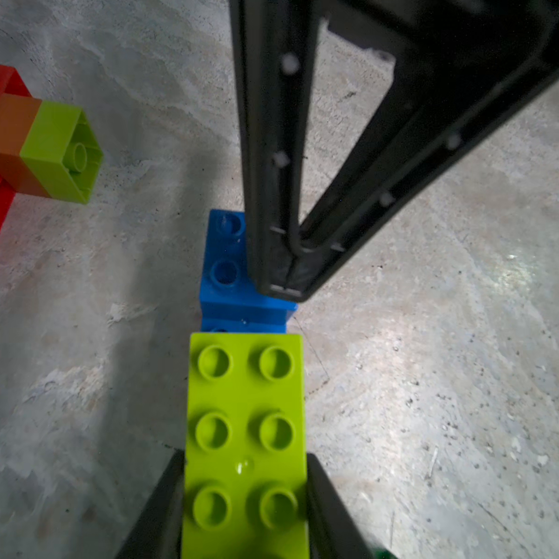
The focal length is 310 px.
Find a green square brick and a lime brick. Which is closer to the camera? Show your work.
Green square brick: at (62, 156), depth ~ 14.1 cm
Lime brick: at (245, 445), depth ~ 8.1 cm
Comparison: 8.1 < 14.1
Closer to the camera: lime brick
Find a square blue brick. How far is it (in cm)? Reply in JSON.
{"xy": [230, 297], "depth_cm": 10.7}
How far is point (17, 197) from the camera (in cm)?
16.6
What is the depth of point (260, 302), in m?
0.105
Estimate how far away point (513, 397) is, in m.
0.153
